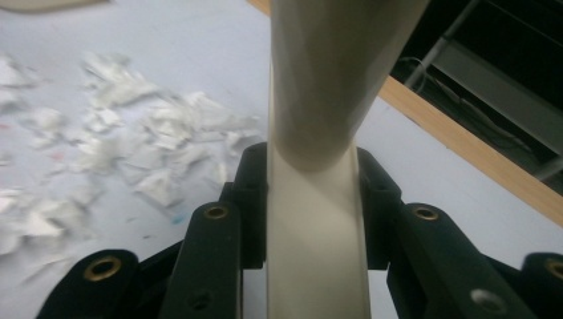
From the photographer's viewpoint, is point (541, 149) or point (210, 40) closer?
point (210, 40)

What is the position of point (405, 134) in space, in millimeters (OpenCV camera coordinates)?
(140, -27, 323)

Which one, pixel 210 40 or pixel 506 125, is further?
pixel 506 125

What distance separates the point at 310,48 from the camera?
0.06 metres

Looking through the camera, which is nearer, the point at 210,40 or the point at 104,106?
the point at 104,106

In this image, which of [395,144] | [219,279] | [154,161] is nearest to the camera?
[219,279]

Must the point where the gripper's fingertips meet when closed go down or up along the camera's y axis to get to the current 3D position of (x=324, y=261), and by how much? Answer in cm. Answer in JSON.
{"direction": "down", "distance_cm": 2.0}

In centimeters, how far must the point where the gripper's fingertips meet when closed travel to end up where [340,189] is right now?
2.7

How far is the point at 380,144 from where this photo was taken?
11.86 inches

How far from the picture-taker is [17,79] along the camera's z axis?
8.88 inches

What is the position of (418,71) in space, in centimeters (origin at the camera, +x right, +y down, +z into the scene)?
(69.6, -44.5, 145.0)

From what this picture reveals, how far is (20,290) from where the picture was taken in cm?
15.1

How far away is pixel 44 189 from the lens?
0.600 feet

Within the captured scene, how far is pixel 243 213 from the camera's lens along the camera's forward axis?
0.260ft

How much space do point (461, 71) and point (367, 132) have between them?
1.39 metres

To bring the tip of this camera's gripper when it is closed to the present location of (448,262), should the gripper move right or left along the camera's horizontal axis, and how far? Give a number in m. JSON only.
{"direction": "right", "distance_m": 0.024}

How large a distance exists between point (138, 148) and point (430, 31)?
61.94 inches

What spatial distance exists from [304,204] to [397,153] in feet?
0.80

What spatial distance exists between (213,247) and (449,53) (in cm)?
163.4

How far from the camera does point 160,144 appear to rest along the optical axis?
0.23 metres

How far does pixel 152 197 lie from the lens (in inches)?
7.87

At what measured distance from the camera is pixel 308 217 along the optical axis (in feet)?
0.27

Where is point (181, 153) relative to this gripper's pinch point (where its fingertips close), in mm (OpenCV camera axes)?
(-87, -11, 115)

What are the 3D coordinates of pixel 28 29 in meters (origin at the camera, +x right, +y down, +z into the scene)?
(-0.228, -0.117, 0.259)

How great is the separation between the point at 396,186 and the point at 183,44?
11.68 inches

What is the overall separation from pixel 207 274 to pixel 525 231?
0.35m

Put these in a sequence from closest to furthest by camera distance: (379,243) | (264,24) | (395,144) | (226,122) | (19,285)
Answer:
(379,243) → (19,285) → (226,122) → (395,144) → (264,24)
